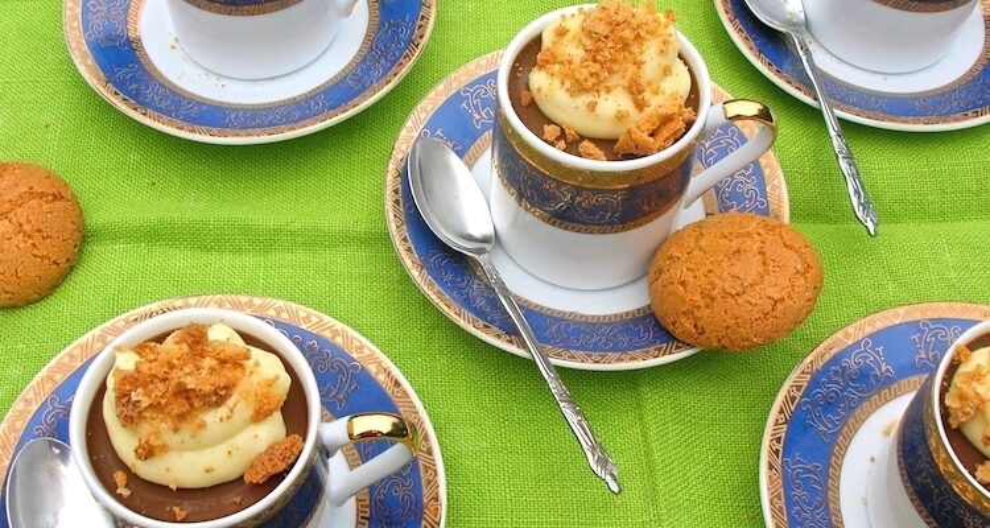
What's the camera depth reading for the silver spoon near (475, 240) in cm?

45.6

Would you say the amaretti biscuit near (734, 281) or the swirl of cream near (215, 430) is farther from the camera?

amaretti biscuit

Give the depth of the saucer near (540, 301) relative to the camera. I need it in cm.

45.1

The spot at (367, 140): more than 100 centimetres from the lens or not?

No

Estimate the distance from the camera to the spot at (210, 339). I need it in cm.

37.2

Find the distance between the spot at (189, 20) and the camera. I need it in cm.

48.4

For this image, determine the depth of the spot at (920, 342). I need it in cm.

44.2

